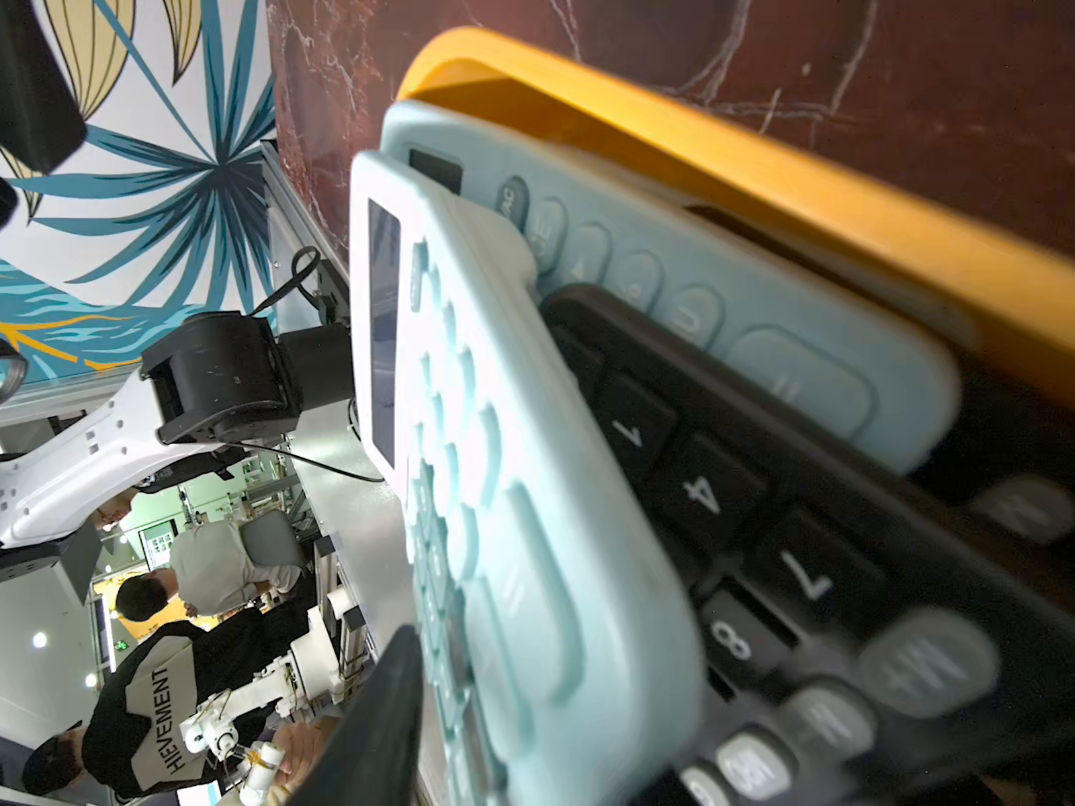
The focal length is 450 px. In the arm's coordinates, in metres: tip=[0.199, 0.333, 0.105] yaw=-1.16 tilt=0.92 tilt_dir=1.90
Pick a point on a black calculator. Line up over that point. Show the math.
Black calculator: at (911, 659)
Where the gripper would land: (583, 588)
Error right in the picture ≈ 0.054 m
Error up in the picture ≈ 0.029 m (measured parallel to the ground, though from here the point appears below the landing spot)
Picture right, in the arm's axes = (cos(yaw), sin(yaw)) = (cos(-1.16), sin(-1.16)) = (0.399, -0.917)
Picture up, in the arm's axes = (-sin(yaw), cos(yaw)) = (0.917, 0.399)
Move = error right × picture right + error up × picture up = 0.054 × (0.399, -0.917) + 0.029 × (0.917, 0.399) = (0.048, -0.038) m
Target = tip + move = (0.199, 0.333) + (0.048, -0.038) = (0.247, 0.295) m
Length of the move = √(0.048² + (-0.038)²) = 0.061 m
Already lined up (within 0.02 m)? 0.061 ≥ 0.02, so no
